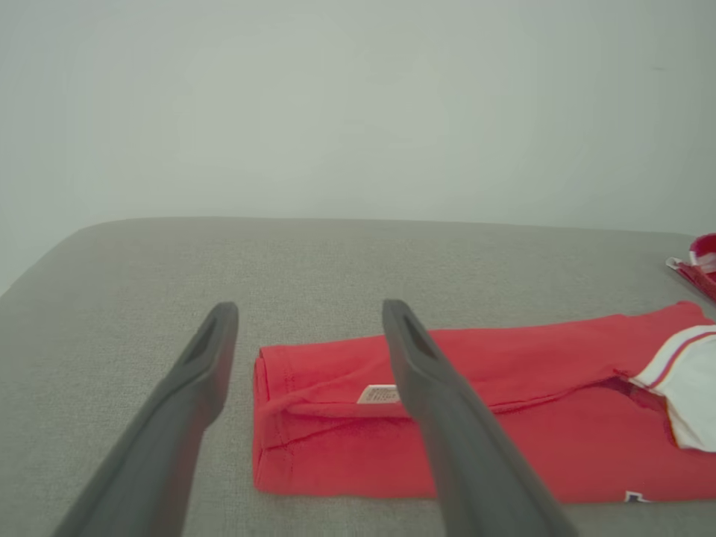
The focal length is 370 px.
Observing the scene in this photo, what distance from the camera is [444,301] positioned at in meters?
0.369

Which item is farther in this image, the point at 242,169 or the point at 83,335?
the point at 242,169

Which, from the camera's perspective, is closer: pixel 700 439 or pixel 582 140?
pixel 700 439

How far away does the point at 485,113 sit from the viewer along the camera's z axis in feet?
2.154

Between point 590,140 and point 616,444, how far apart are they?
62.0cm

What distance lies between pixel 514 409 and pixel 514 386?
0.017m

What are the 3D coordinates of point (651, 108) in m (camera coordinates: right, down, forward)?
(0.514, -0.281, 0.683)

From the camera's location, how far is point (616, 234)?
0.579 meters

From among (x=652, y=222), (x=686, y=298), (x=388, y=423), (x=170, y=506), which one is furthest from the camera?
(x=652, y=222)

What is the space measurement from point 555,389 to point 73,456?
12.84 inches

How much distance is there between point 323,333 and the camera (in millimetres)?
312

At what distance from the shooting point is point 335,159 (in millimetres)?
666

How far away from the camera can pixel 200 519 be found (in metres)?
0.185

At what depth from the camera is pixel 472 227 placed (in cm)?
53.4

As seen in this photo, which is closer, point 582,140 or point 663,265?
point 663,265

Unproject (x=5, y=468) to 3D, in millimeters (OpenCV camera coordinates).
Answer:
(-216, 123, 188)

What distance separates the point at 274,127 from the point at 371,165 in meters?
0.185

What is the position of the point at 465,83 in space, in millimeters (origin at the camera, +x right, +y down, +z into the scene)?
(176, -304, 626)

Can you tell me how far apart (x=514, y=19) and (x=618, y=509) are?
2.118 ft

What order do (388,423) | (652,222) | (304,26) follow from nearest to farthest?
(388,423) → (304,26) → (652,222)

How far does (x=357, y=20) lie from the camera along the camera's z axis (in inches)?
21.93

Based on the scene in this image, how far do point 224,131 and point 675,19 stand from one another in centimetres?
75.4

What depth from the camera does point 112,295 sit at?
1.062 feet
